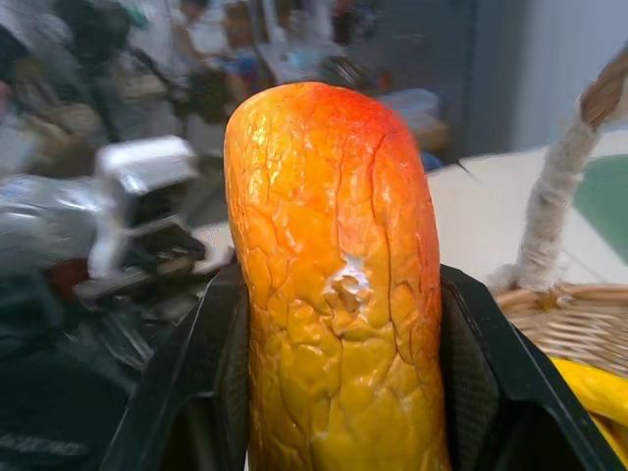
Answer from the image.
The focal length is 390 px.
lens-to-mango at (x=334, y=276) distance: 6.6 centimeters
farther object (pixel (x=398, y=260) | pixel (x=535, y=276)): Pixel (x=535, y=276)
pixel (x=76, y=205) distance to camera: 25.6 centimeters
